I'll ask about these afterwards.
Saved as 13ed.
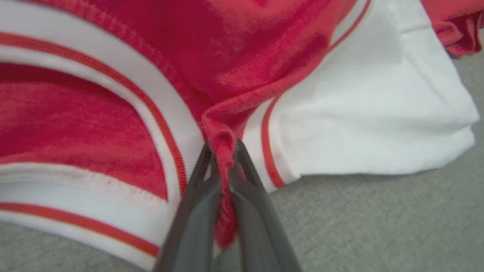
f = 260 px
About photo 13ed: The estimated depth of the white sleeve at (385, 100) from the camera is 13.3 cm.
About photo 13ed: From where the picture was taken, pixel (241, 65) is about 9.4 cm away.
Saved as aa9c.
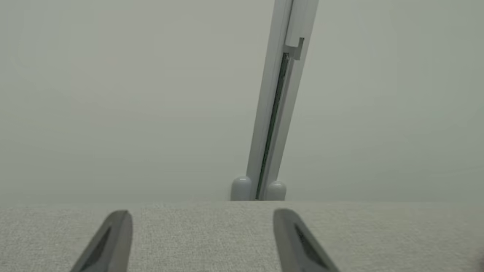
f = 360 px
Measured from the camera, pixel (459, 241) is 35.5 cm away.
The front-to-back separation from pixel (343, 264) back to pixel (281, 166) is 42.5 cm.
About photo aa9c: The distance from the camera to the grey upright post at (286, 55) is 65.7 cm.
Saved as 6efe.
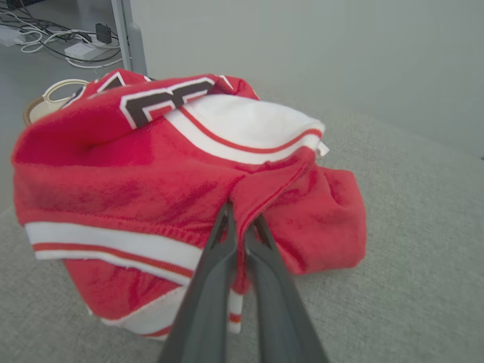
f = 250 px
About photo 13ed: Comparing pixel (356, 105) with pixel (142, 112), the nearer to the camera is pixel (142, 112).
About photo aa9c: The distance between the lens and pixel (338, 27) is 63.4 cm.
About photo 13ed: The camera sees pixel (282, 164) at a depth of 10.5 cm.
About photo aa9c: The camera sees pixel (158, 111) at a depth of 63.3 cm.
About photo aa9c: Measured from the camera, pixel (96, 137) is 62.3 cm away.
